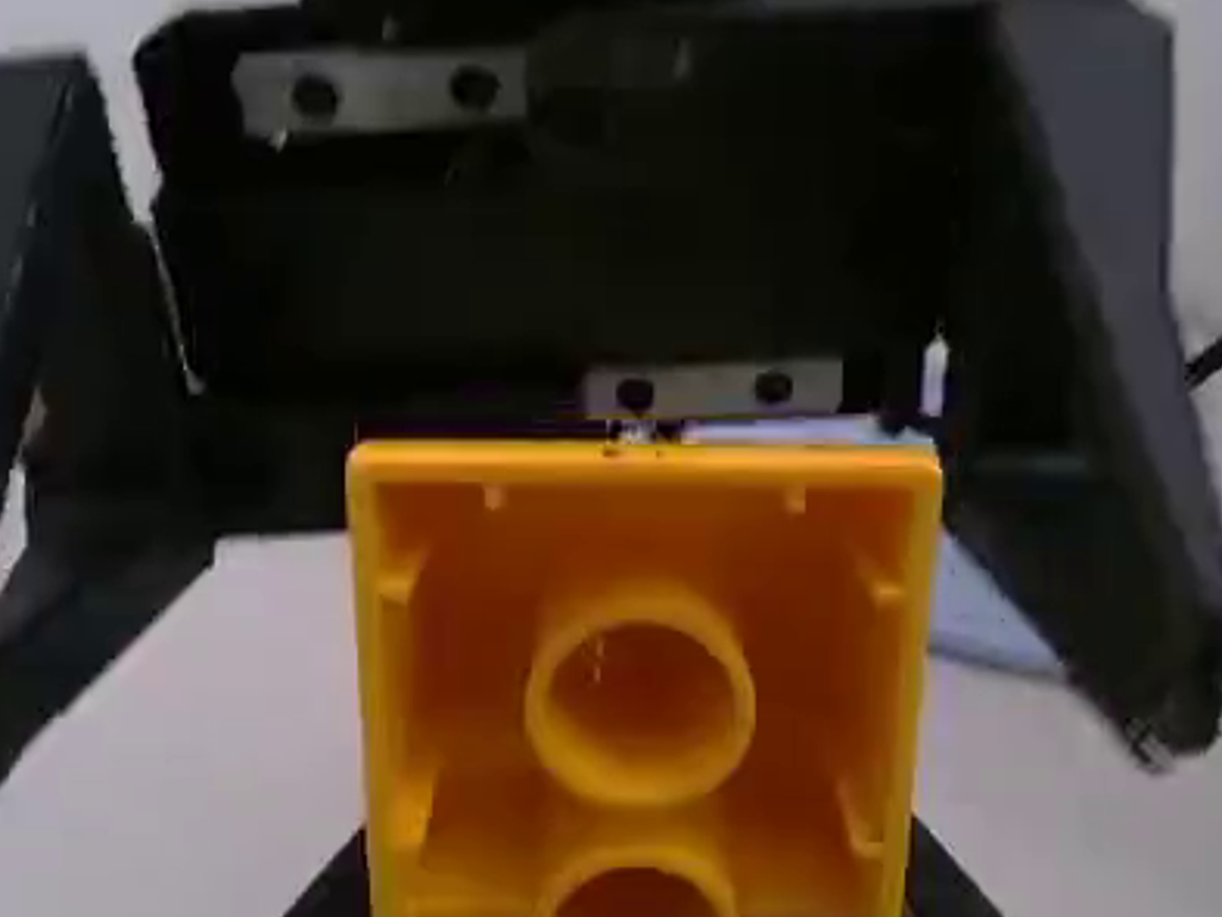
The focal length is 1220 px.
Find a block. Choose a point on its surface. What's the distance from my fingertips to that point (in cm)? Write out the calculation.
Where the fingertips would meet: pixel (639, 872), depth ≈ 9.5 cm
Block: pixel (651, 822), depth ≈ 7.2 cm
Forward = object depth − fingertip depth = 7.2 − 9.5 = -2.3 cm
Right of the fingertips ≈ 0.1 cm
Down from the fingertips ≈ -1.1 cm
Straight-line distance = √(forward² + right² + down²) = √((-2.3)² + 0.1² + (-1.1)²) = 2.6 cm
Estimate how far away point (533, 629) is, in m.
0.072
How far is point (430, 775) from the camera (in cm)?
7.4
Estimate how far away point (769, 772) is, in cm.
7.6
